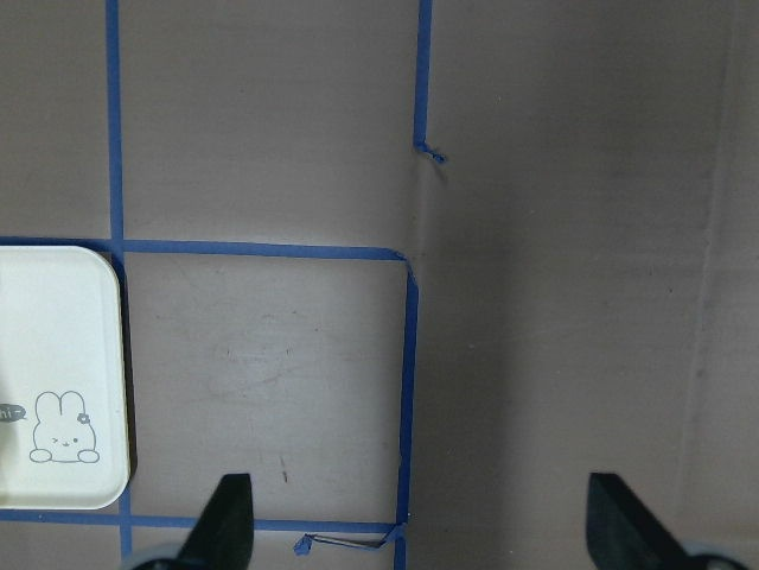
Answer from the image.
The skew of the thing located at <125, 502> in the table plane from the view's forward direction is 4 degrees.
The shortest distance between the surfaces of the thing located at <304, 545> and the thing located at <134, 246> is 0.233 meters.
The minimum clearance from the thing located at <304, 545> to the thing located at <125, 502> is 0.142 meters.
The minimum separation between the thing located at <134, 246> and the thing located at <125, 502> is 0.205 meters.
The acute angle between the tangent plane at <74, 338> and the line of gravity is 89 degrees.
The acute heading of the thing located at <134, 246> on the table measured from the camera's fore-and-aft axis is 88 degrees.
